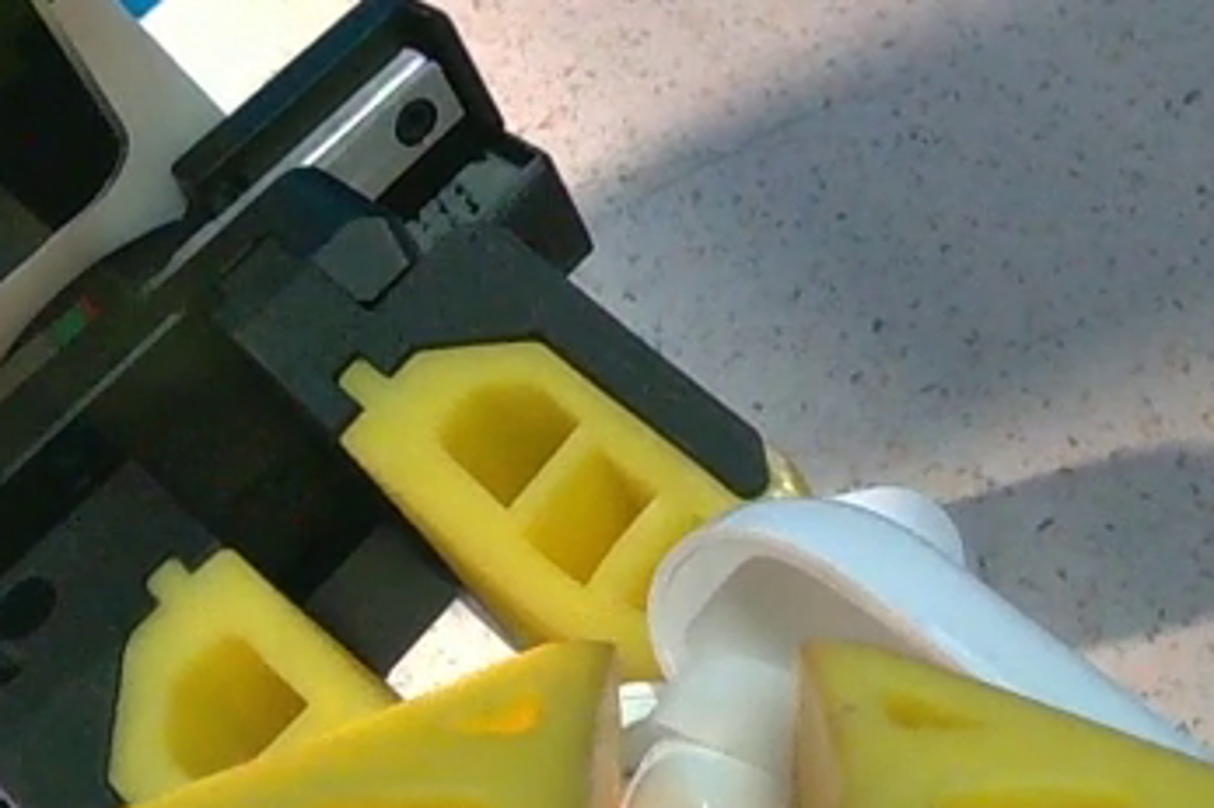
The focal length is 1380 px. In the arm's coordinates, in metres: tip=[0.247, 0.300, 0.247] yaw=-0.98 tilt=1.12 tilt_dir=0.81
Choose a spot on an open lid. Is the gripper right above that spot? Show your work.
Open lid: pixel (841, 575)
Going straight down, the gripper lands at: (728, 724)
Offset right in the image: about 0.010 m
Offset up in the image: about 0.009 m
Image right, in the arm's axes = (cos(yaw), sin(yaw)) = (cos(-0.98), sin(-0.98)) = (0.557, -0.830)
Image up, in the arm's axes = (-sin(yaw), cos(yaw)) = (0.830, 0.557)
Move = offset right * image right + offset up * image up = 0.010 * (0.557, -0.830) + 0.009 * (0.830, 0.557) = (0.013, -0.003) m
Target = tip + move = (0.247, 0.300) + (0.013, -0.003) = (0.260, 0.297) m
Length of the move = sqrt(0.013^2 + (-0.003)^2) = 0.013 m
Lined up (within 0.02 m)? 0.013 < 0.02, so yes
